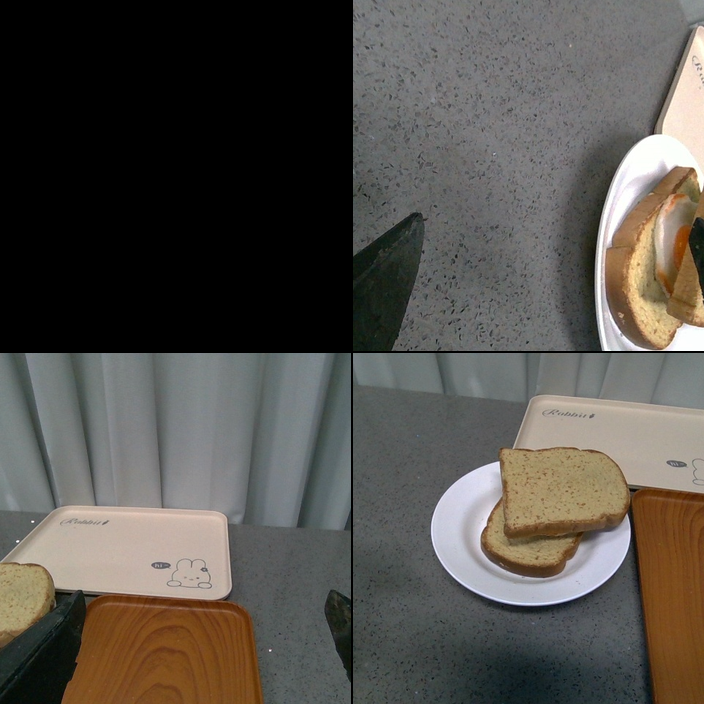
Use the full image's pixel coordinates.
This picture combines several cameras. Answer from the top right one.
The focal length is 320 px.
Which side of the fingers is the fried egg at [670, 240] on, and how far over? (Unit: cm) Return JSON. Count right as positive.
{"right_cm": 10.7}

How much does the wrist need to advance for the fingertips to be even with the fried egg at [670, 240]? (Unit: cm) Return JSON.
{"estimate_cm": 11.6}

